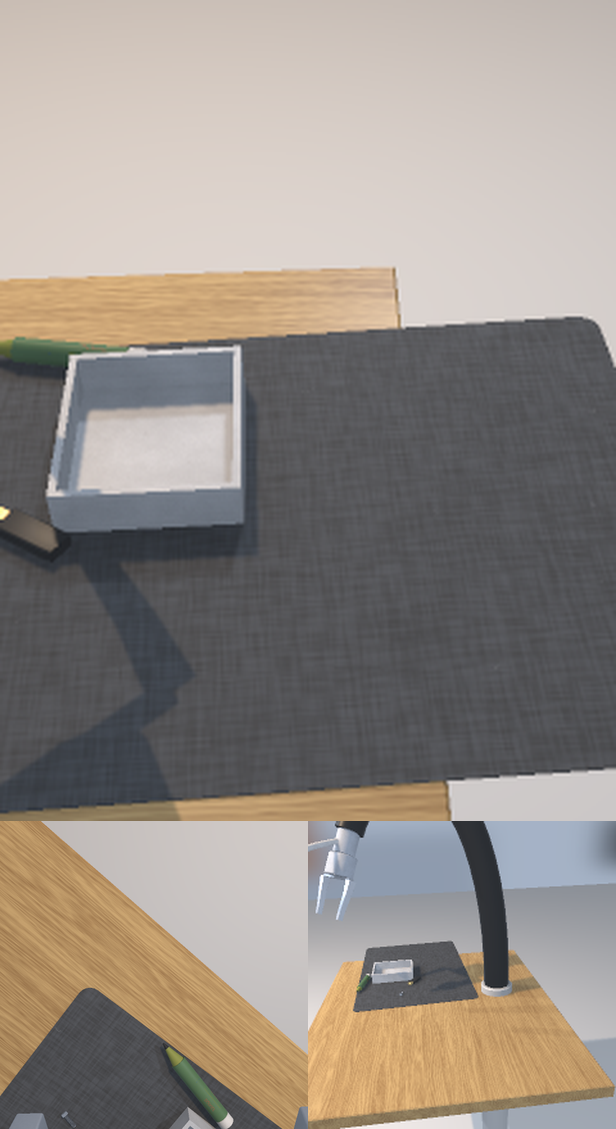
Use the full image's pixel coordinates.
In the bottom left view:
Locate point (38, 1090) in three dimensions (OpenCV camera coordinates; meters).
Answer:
(-0.123, 0.123, 0.374)

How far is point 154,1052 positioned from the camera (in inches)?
14.45

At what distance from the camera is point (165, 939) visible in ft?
1.172

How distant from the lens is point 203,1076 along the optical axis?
36.8 cm

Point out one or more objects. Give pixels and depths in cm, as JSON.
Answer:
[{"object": "marker", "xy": [199, 1088], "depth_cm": 35.2}, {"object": "bolt", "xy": [68, 1119], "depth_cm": 37.1}]

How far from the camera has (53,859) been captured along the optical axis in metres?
0.354

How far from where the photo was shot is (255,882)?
0.948 metres

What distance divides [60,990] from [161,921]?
2.082ft

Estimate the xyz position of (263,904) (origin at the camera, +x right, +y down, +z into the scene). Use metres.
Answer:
(0.312, -0.200, 0.953)

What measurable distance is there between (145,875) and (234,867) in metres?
0.249

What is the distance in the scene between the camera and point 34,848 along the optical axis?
354 mm

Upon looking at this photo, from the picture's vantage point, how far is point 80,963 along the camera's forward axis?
0.362 meters

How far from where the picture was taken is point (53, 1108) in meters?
0.375

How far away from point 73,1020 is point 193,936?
651 millimetres
